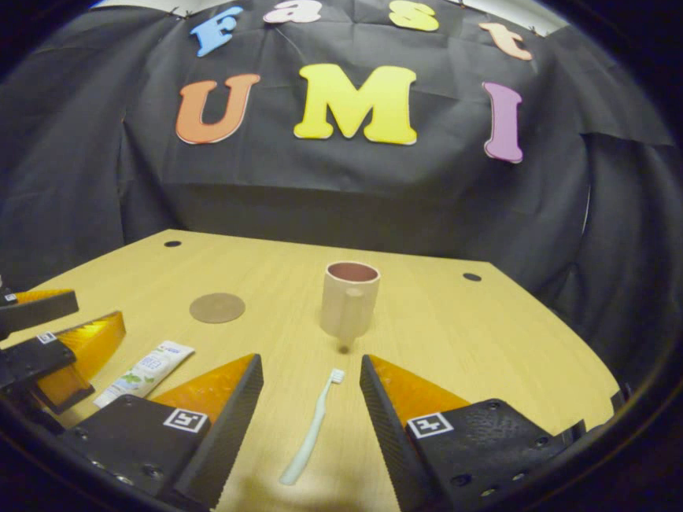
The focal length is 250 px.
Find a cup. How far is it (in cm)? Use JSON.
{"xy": [348, 291], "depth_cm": 26.5}
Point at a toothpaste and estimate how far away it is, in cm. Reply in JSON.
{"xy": [162, 359], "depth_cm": 21.2}
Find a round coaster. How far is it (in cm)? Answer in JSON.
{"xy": [215, 308], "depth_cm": 35.8}
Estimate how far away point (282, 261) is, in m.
0.57
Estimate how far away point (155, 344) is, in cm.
25.3
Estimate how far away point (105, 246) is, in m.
0.72
